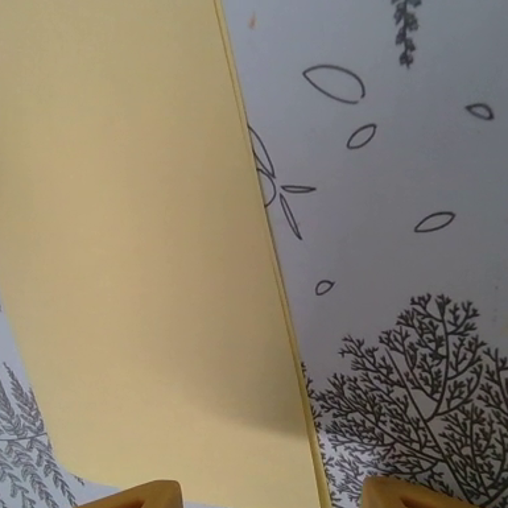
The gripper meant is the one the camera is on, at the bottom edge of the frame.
Shift the hand to face the yellow paper sheet located at [102, 145]: how much over and up or down in inches? Reply in plain English. Move 1.3 inches to the left and 2.2 inches up to align with the yellow paper sheet located at [102, 145].
How far ahead of your fingertips is the yellow paper sheet located at [102, 145], counting only the way the gripper faces in inches? Reply in plain English. Close to 1.5 inches.
